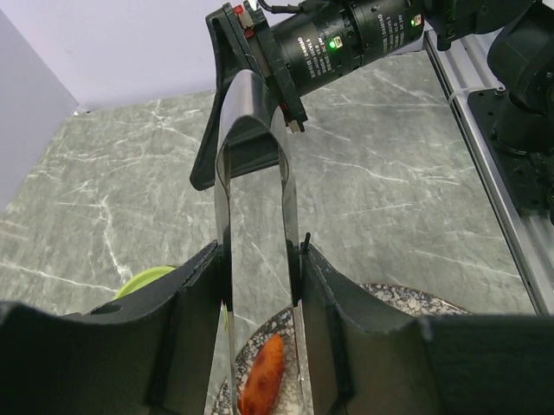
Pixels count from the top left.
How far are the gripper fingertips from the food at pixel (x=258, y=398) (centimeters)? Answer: 18.0 cm
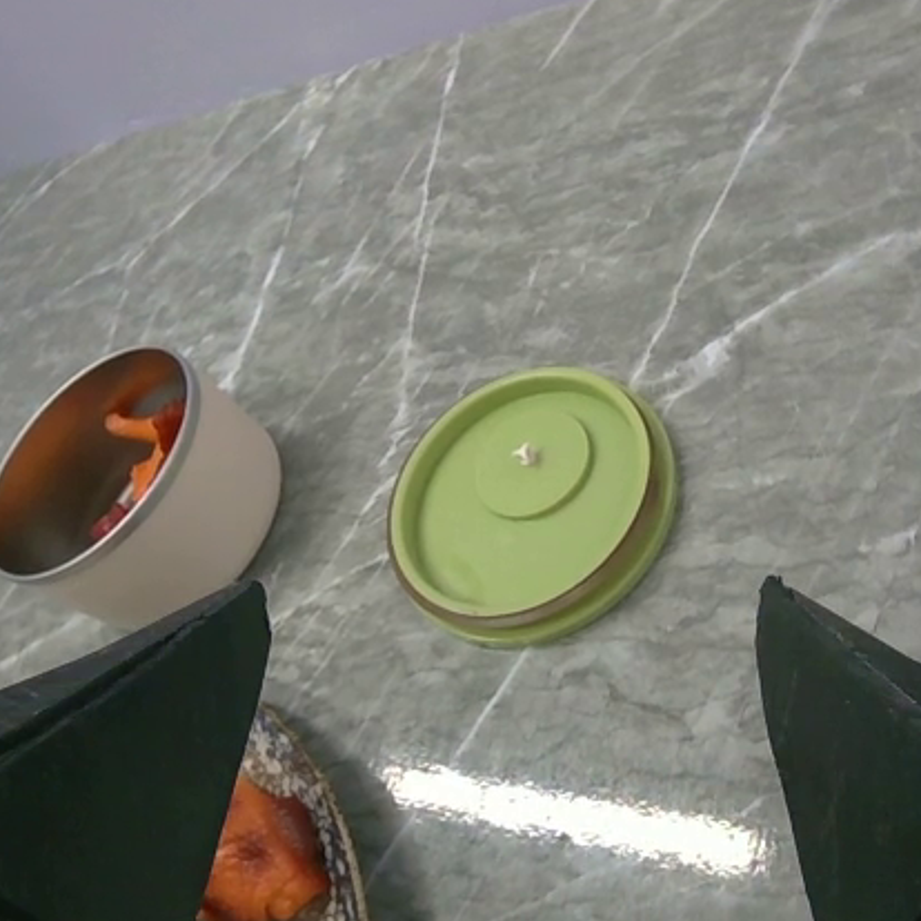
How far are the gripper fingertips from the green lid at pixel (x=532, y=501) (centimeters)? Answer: 17.1 cm
